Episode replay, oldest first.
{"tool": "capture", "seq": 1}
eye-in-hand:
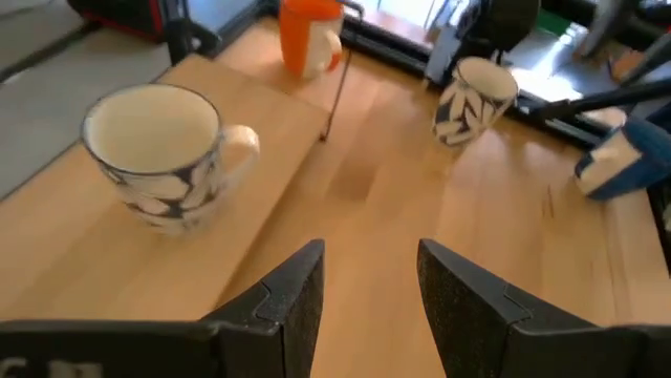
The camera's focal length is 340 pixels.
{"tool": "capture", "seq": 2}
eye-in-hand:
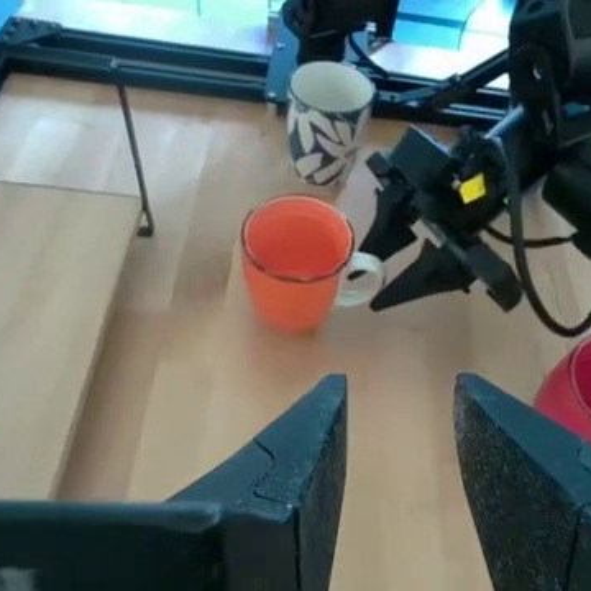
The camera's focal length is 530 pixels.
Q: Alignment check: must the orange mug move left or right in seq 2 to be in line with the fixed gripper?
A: Right
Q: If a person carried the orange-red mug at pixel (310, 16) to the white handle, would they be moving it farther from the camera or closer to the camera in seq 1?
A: Closer
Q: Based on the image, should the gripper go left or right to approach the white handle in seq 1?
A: Left
